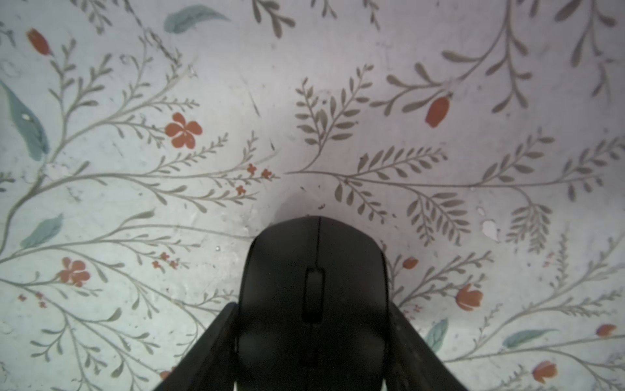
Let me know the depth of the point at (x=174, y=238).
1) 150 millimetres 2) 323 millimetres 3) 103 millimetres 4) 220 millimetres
3
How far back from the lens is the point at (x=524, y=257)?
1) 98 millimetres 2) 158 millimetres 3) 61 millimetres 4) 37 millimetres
1
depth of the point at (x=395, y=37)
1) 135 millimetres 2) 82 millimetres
2
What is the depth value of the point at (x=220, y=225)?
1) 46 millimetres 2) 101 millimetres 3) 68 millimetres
2
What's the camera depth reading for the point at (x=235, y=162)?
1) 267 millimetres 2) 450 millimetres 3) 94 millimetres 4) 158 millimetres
3
